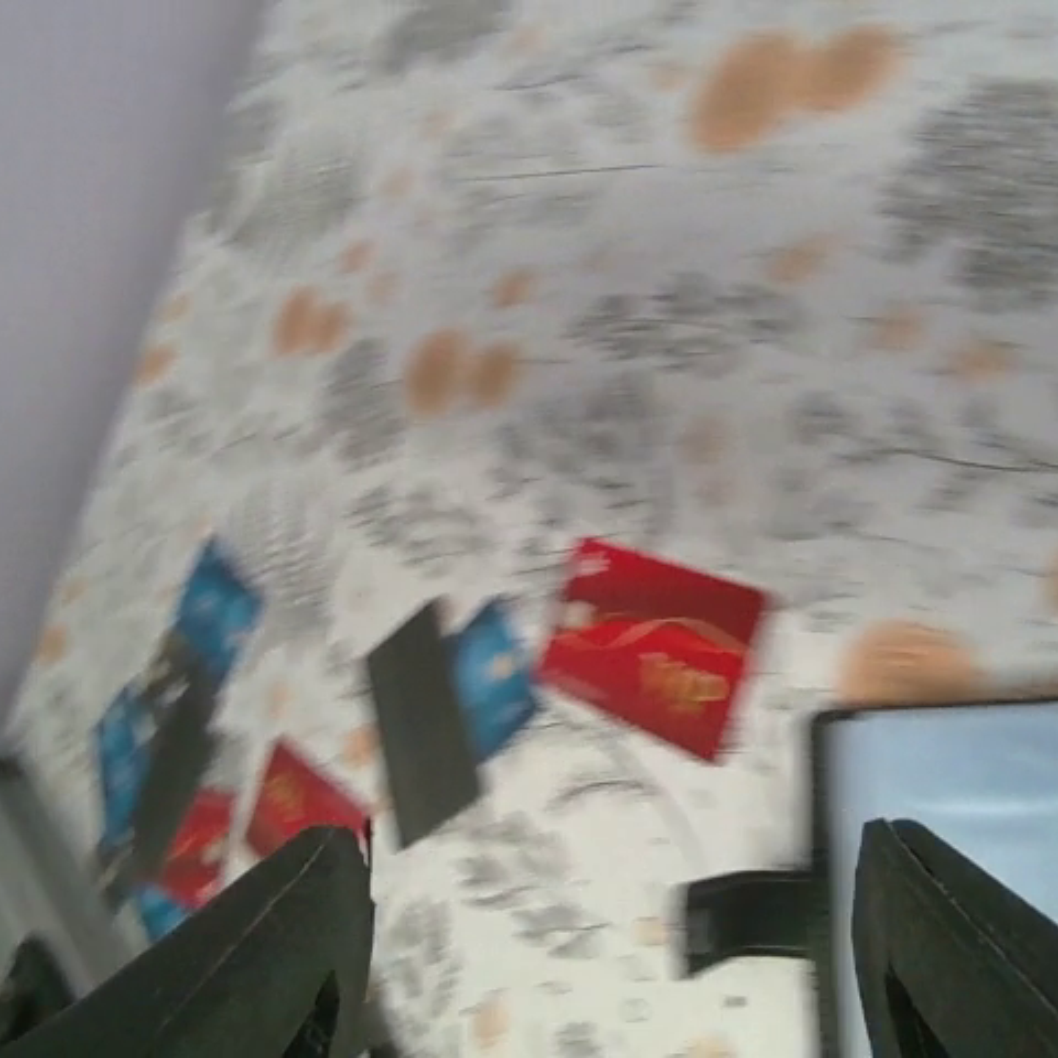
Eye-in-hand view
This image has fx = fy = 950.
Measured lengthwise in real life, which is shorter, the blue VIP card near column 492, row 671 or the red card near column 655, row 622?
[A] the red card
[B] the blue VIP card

[B] the blue VIP card

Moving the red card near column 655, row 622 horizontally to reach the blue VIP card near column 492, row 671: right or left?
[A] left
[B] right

[A] left

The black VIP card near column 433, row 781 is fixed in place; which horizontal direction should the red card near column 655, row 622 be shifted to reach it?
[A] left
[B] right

[A] left

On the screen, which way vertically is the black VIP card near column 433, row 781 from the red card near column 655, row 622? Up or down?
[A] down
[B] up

[A] down

